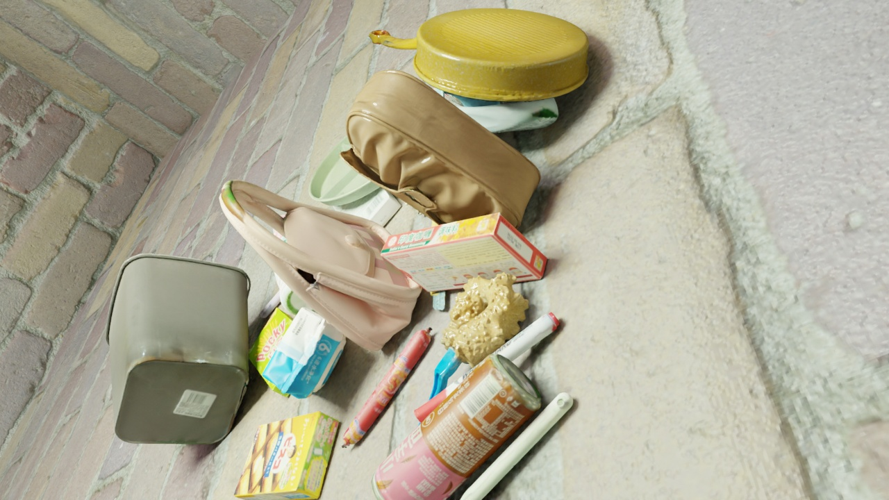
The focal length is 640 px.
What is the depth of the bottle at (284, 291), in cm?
94.9
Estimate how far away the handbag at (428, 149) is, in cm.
65.2
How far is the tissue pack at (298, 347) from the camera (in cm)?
74.0
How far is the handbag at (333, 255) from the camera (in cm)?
71.8
